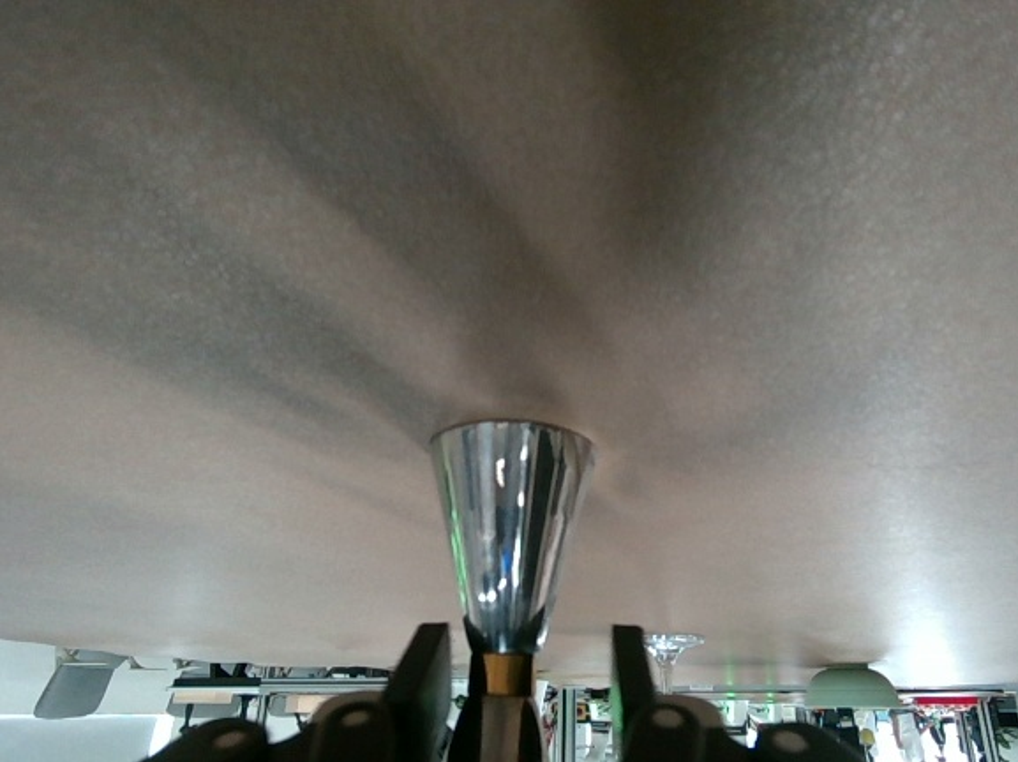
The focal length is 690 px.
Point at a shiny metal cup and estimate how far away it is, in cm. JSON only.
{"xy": [512, 475], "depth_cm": 14.4}
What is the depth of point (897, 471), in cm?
17.8
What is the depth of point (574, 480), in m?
0.151
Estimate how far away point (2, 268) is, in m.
0.097
